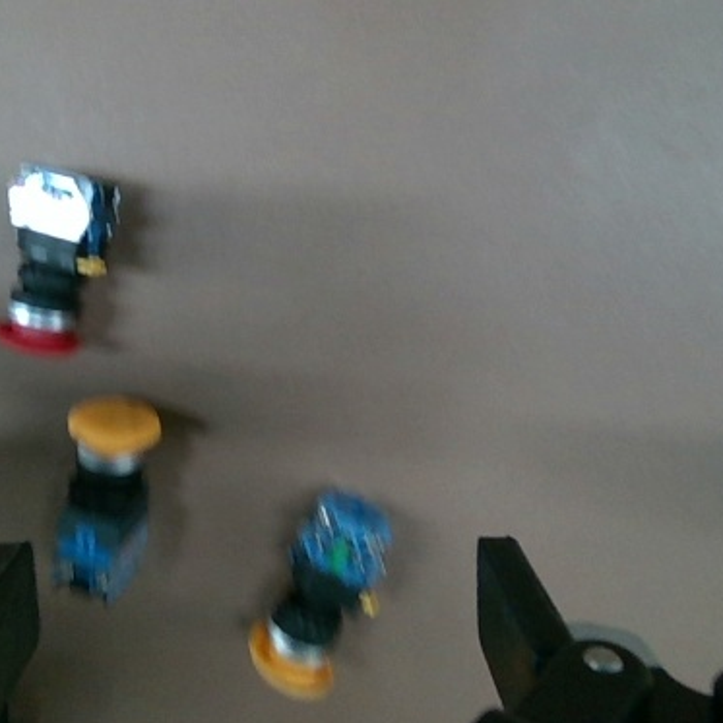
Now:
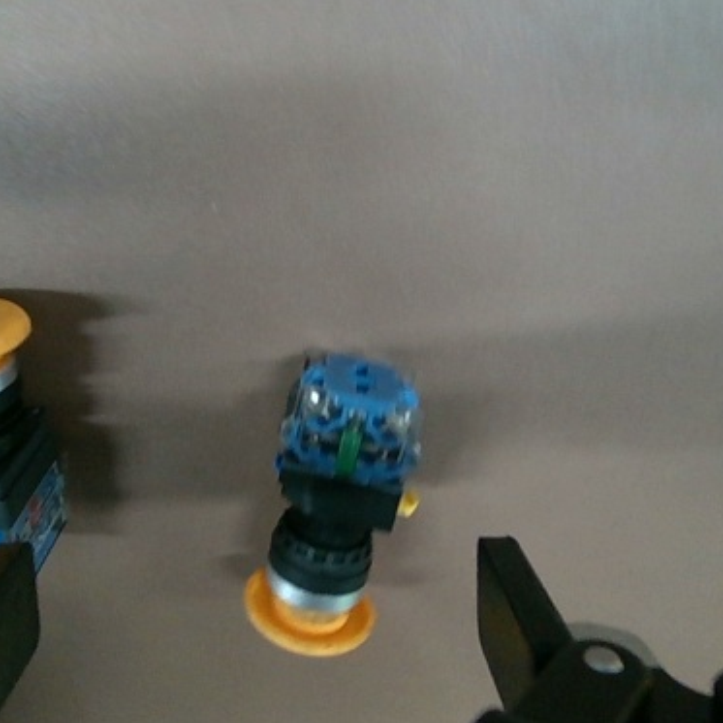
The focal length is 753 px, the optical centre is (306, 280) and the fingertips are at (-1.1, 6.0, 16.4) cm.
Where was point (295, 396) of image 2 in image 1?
[313, 514]
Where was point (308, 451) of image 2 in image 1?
[314, 552]
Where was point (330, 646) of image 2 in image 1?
[302, 693]
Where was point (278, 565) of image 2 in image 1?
[278, 624]
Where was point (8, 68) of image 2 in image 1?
[188, 268]
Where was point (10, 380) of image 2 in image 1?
[140, 463]
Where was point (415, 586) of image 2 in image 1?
[362, 666]
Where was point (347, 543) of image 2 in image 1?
[326, 620]
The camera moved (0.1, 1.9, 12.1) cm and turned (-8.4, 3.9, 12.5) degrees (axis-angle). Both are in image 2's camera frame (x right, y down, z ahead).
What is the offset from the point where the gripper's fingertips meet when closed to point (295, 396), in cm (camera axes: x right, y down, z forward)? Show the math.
In image 1: (313, 514)
Lens distortion: small
With the camera's turn undone = (313, 514) rotated by (8.4, -3.9, -12.5) degrees = (300, 397)
Parallax in x = 300 − 295 = 5 px, too small to triangulate
Depth by eye ≈ 20.5 cm
Right of the camera = (x − centre x) × depth / focal length = (295 − 306) × 20.5 / 753 = -0.3 cm
Down from the camera = (y − centre y) × depth / focal length = (396 − 280) × 20.5 / 753 = 3.2 cm
Offset = (right, down, depth) − fingertips = (-0.3, 3.2, 20.5) − (-1.1, 6.0, 16.4) = (0.8, -2.8, 4.1) cm
Between the fingers? no
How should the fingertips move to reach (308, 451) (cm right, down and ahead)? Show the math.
In image 1: (314, 552)
Lens distortion: small
With the camera's turn undone = (314, 552) rotated by (8.4, -3.9, -12.5) degrees = (308, 431)
Parallax in y = 431 − 451 = -20 px
Pixels from centre = 431 − 280 = 151 px
Depth = (focal length × move down − pixels from centre × move ahead) / parallax = (753 × 1.9 − 151 × 12.1) / (-20) = (1430.7 − 1827.1) / (-20) = -396.4 / (-20) = 19.8 cm
Right of the camera = (x − centre x) × depth / focal length = (308 − 306) × 19.8 / 753 = 0.1 cm
Down from the camera = (y − centre y) × depth / focal length = (451 − 280) × 19.8 / 753 = 4.5 cm
Offset = (right, down, depth) − fingertips = (0.1, 4.5, 19.8) − (-1.1, 6.0, 16.4) = (1.2, -1.5, 3.4) cm
Between the fingers? no
